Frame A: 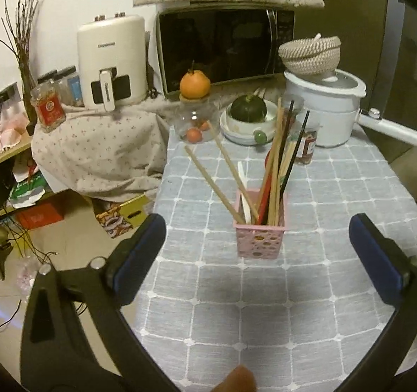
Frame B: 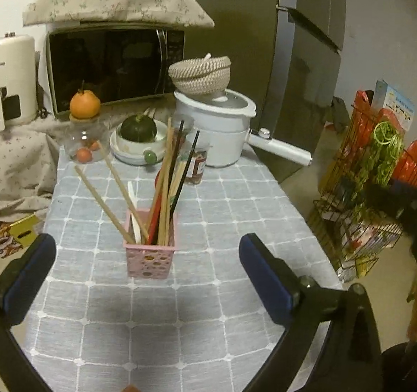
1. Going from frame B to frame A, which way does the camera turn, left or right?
Left.
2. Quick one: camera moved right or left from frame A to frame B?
Right.
